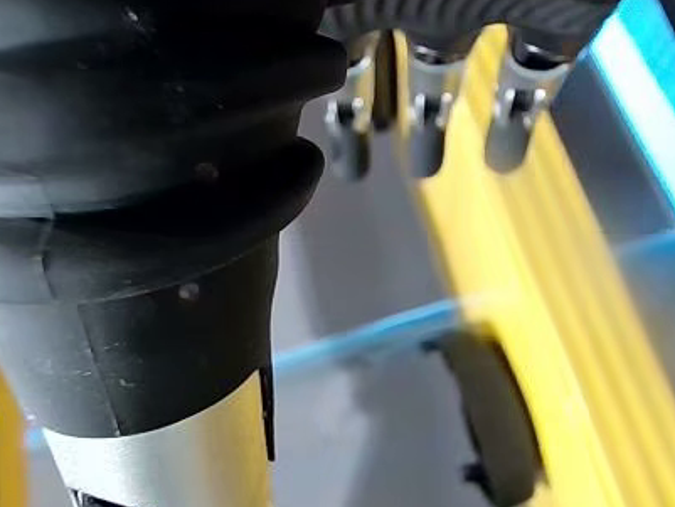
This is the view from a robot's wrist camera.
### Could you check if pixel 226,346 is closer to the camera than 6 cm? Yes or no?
No.

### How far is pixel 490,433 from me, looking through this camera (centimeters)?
Roughly 42.4 cm.

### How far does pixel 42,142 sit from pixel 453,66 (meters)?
~0.125 m

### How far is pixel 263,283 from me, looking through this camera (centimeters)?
Approximately 7.9 cm.

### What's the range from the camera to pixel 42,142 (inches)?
Looks like 2.0 in.

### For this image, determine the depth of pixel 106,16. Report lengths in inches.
Roughly 1.9 in.

